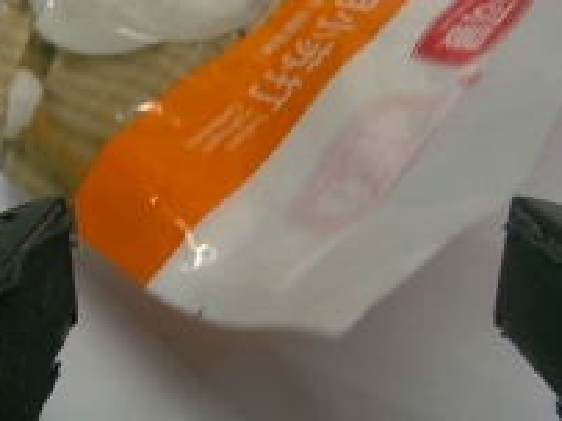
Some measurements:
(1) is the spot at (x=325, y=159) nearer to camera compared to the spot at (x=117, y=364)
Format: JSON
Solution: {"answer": true}
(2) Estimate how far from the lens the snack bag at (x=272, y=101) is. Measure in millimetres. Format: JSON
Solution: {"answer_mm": 161}
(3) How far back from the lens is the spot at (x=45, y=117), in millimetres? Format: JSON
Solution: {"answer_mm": 168}
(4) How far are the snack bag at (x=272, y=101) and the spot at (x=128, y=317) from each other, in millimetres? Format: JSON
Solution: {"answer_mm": 72}
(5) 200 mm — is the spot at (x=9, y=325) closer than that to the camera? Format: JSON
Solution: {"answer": true}
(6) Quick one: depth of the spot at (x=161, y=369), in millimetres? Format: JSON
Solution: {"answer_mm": 160}
